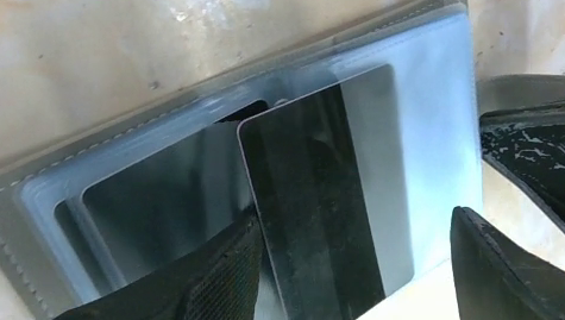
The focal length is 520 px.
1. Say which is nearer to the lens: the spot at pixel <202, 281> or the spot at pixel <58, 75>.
spot at pixel <202, 281>
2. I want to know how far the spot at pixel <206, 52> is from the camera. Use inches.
6
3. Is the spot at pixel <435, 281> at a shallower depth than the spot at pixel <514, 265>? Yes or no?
no
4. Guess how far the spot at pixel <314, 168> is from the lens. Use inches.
6
